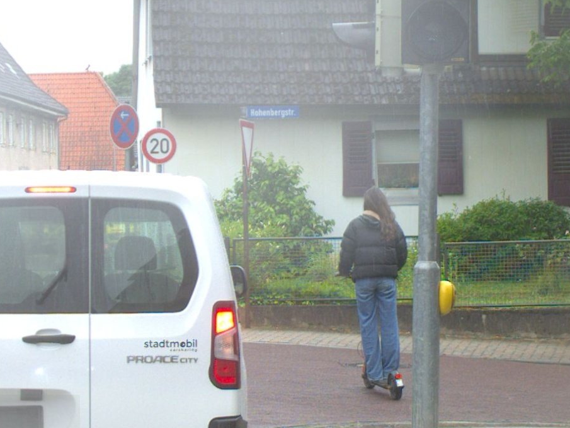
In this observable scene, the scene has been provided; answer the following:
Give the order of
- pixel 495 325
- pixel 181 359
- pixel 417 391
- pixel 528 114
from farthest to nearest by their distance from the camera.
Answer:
pixel 528 114 → pixel 495 325 → pixel 417 391 → pixel 181 359

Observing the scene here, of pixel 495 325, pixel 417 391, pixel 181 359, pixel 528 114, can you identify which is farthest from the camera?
pixel 528 114

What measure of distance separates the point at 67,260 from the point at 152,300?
0.44 m

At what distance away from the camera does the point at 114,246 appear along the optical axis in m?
10.0

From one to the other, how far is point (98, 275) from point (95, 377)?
47 centimetres

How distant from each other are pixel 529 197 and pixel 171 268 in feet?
89.7

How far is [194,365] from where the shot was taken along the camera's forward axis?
9.99m

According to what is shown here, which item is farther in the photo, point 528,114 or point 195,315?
point 528,114

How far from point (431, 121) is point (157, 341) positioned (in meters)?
27.1

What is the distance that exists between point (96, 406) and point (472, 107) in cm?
2697

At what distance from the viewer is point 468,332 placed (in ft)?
87.5

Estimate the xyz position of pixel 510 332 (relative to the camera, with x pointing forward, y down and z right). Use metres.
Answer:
(26.55, 1.44, 2.75)

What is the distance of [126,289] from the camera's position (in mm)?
10015

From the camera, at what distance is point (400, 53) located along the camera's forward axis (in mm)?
12658

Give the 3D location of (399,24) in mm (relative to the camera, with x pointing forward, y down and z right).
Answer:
(12664, -1095, 667)

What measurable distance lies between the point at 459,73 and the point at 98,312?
2747 cm

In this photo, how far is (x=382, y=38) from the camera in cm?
1282

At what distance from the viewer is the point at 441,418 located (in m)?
18.0

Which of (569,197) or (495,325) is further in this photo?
(569,197)

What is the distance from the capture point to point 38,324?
32.6ft

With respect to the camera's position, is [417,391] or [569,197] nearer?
[417,391]

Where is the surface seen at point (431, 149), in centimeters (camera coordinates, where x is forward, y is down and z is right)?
(3713, -110, 250)

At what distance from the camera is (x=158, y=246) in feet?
32.9
